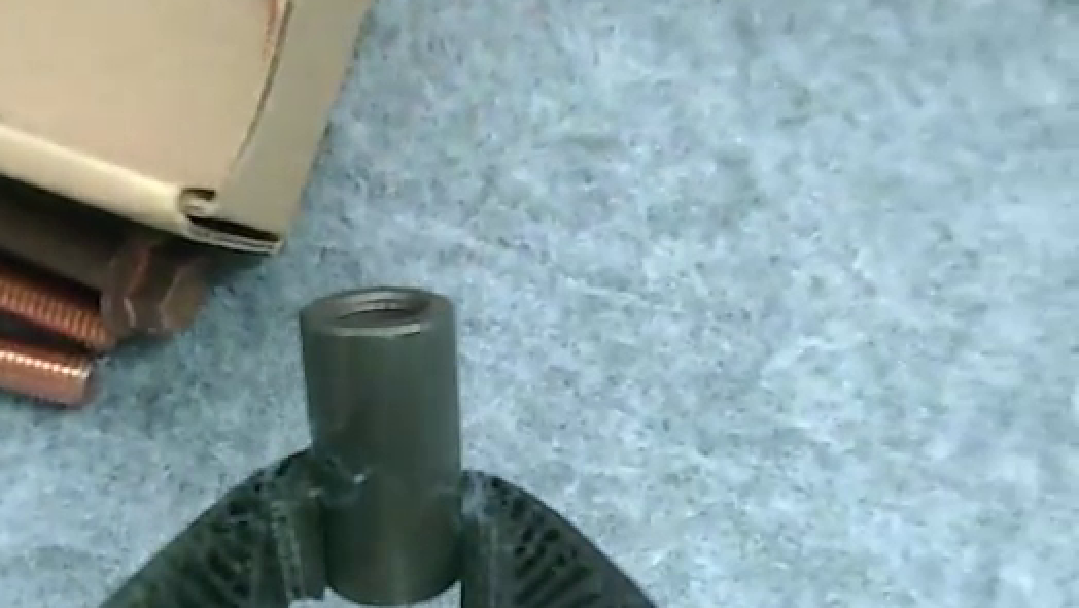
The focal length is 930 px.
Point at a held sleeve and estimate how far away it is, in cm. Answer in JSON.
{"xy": [379, 382], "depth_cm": 9.6}
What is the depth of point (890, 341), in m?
0.151
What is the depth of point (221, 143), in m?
0.153
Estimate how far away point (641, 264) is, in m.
0.152
